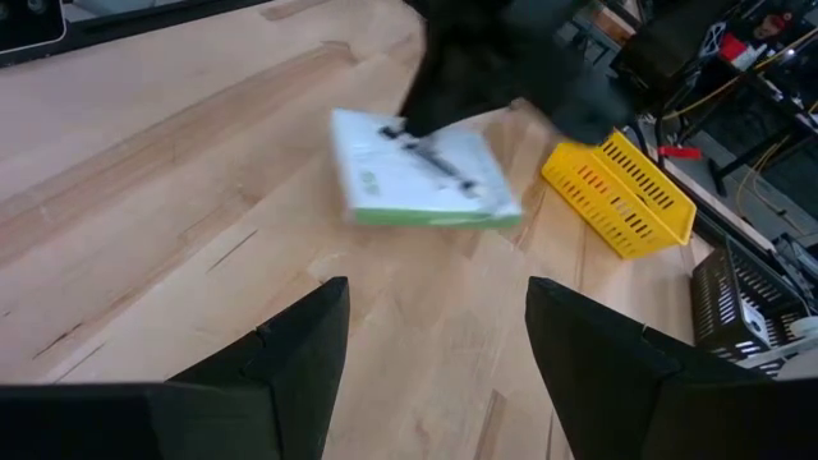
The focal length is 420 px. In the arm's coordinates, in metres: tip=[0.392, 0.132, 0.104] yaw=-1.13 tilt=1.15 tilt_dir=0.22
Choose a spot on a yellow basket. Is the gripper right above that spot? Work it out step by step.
Yellow basket: at (620, 193)
Where the gripper would land: (318, 426)
Offset right in the picture ≈ 0.244 m
Offset up in the picture ≈ 0.225 m
Picture right, in the arm's axes = (cos(yaw), sin(yaw)) = (cos(-1.13), sin(-1.13)) = (0.427, -0.904)
Picture up, in the arm's axes = (-sin(yaw), cos(yaw)) = (0.904, 0.427)
Move = offset right × picture right + offset up × picture up = 0.244 × (0.427, -0.904) + 0.225 × (0.904, 0.427) = (0.308, -0.125) m
New position = tip + move = (0.392, 0.132) + (0.308, -0.125) = (0.700, 0.007) m
Length of the move = √(0.308² + (-0.125)²) = 0.332 m
Lined up (within 0.02 m)? 0.332 ≥ 0.02, so no
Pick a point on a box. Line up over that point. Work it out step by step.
Box: at (422, 173)
Where the gripper would land: (318, 426)
Offset right in the picture ≈ 0.022 m
Offset up in the picture ≈ 0.115 m
Picture right, in the arm's axes = (cos(yaw), sin(yaw)) = (cos(-1.13), sin(-1.13)) = (0.427, -0.904)
Picture up, in the arm's axes = (-sin(yaw), cos(yaw)) = (0.904, 0.427)
Move = offset right × picture right + offset up × picture up = 0.022 × (0.427, -0.904) + 0.115 × (0.904, 0.427) = (0.113, 0.029) m
New position = tip + move = (0.392, 0.132) + (0.113, 0.029) = (0.505, 0.161) m
Length of the move = √(0.113² + 0.029²) = 0.117 m
Lined up before moving (within 0.02 m)? 0.117 ≥ 0.02, so no
